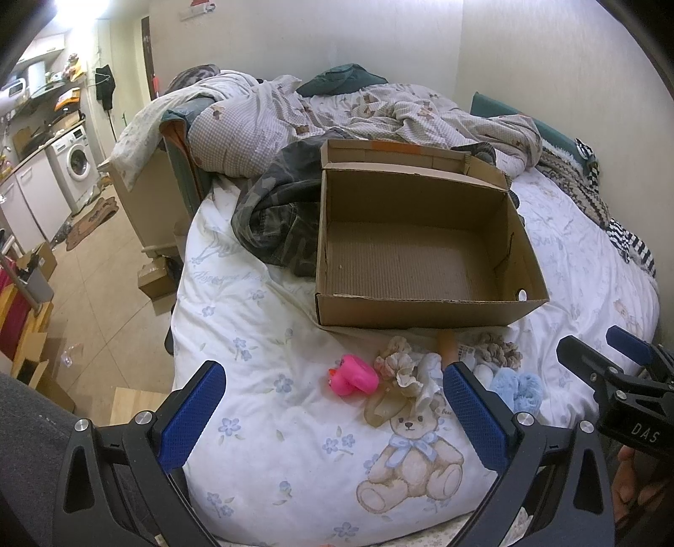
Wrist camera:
Looking at the cardboard box at pixel (155, 282) and the pink toy duck, which would measure shorter in length if you took a ruler to it?
The pink toy duck.

Please state whether the pink toy duck is down or up from the cardboard box at pixel (155, 282) in the image frame.
Down.

To get the pink toy duck over to the cardboard box at pixel (155, 282), would it have to go right or left in the image?
Left.

To reach the cardboard box at pixel (155, 282), which is stationary, would the pink toy duck move closer to the camera or farther from the camera?
Farther.

